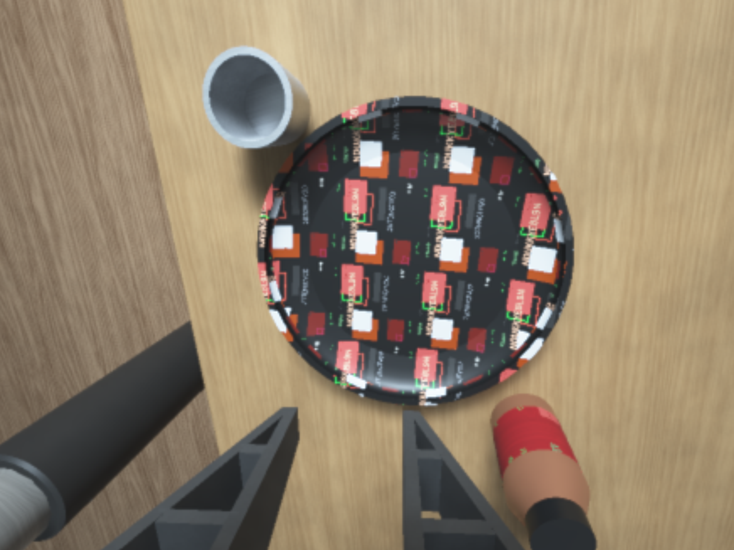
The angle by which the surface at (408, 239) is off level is 0 degrees.
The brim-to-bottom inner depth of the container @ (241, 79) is 3.5 cm.
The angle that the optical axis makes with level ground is 72 degrees.
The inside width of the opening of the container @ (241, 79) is 4.0 cm.
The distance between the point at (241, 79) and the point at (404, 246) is 13.1 cm.
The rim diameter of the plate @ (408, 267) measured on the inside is 17.8 cm.
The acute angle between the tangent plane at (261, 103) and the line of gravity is 90 degrees.
